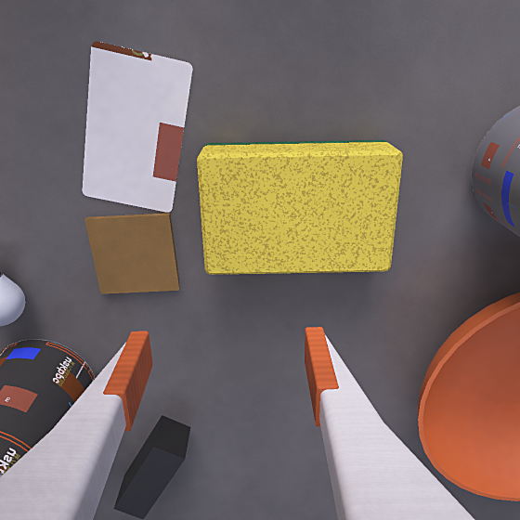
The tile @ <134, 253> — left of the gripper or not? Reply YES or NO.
YES
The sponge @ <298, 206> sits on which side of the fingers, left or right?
Compared with the jaws, the sponge @ <298, 206> is off to the right.
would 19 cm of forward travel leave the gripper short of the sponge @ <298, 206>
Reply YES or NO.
NO
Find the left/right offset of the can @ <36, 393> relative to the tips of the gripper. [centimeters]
To line the gripper up with the can @ <36, 393>, it needs to move 12.1 cm left.
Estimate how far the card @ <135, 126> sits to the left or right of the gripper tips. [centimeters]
The off-center distance of the card @ <135, 126> from the gripper centerline is 5.9 cm left.
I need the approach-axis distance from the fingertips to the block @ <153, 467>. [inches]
In the pointing direction, the distance still to close between the jaws and the block @ <153, 467> is 4.9 in.
